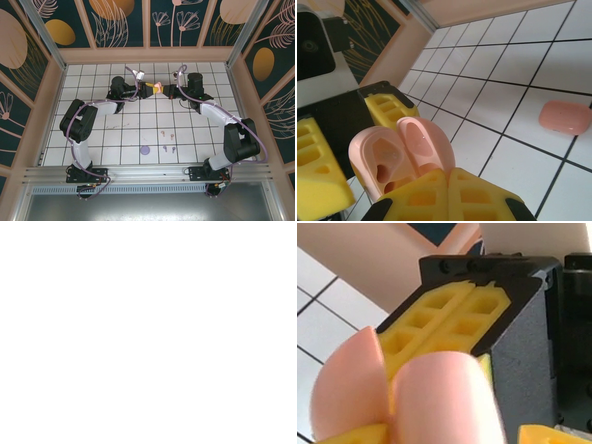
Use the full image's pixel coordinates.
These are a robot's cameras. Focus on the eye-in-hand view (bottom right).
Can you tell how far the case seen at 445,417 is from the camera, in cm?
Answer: approximately 7.7 centimetres
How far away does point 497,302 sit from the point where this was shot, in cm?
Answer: approximately 13.7 centimetres
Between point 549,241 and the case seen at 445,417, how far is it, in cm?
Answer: approximately 11.1 centimetres
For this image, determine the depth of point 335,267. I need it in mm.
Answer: approximately 676 millimetres
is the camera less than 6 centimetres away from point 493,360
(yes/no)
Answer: no
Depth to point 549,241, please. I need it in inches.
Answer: approximately 6.5 inches
